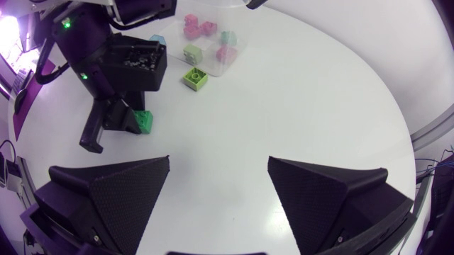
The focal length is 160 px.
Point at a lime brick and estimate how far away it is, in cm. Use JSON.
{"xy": [195, 78], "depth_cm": 28.7}
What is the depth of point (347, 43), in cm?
40.7
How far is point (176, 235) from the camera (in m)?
0.185
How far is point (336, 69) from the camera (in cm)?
34.2
